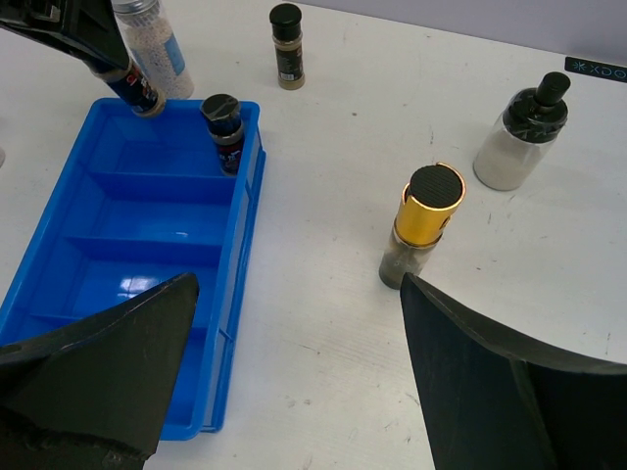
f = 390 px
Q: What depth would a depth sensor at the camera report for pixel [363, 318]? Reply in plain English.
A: Pixel [363, 318] sits about 0.408 m away.
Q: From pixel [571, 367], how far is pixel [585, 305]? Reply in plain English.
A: The distance is about 0.430 m.
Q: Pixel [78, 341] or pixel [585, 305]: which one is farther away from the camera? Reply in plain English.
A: Pixel [585, 305].
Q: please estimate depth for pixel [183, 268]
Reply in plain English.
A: Pixel [183, 268] sits about 0.433 m away.
